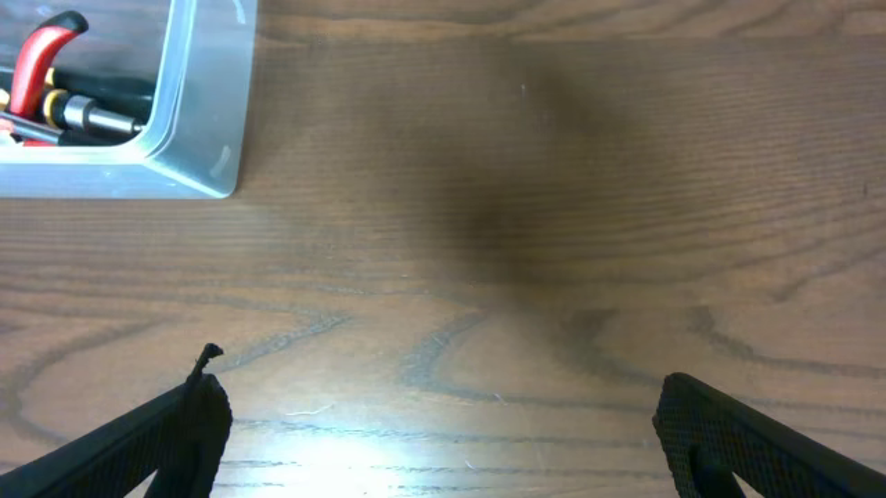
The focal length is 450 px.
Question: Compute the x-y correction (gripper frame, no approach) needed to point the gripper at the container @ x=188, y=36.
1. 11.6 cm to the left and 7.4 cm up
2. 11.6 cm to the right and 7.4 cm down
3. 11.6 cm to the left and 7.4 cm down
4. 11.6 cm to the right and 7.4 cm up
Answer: 1

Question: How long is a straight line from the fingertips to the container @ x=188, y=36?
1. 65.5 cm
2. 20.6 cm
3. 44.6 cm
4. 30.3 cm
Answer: 2

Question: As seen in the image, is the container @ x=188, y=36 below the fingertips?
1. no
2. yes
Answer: 1

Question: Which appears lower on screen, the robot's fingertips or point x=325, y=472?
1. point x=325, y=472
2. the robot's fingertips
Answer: 1

